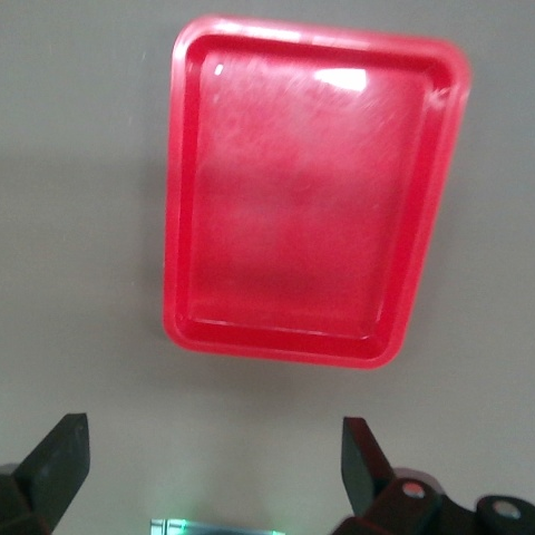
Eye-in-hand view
* **the red tray at (313, 138) distance (gripper tips):** 13.1 inches.
